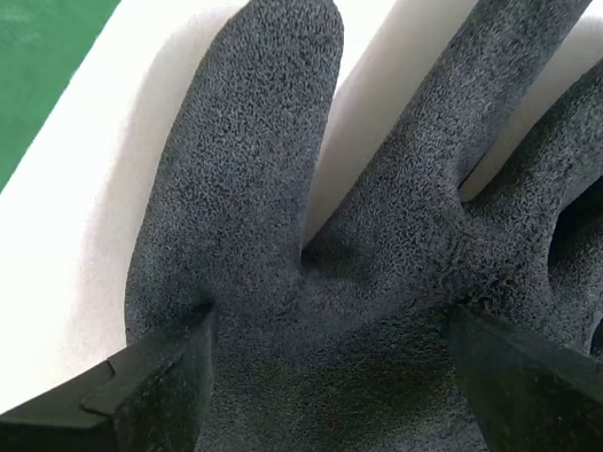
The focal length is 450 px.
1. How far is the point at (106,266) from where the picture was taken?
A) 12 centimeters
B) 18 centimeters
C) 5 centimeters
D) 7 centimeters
A
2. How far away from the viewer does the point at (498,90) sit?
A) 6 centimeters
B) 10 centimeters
B
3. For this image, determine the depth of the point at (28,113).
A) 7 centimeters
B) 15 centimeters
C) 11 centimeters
C
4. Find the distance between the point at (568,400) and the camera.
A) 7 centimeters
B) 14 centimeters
A
